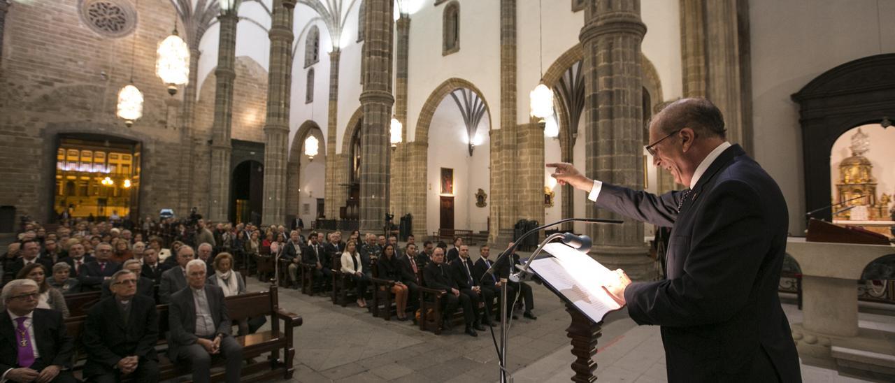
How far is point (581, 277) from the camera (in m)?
1.474
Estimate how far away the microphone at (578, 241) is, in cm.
164.6
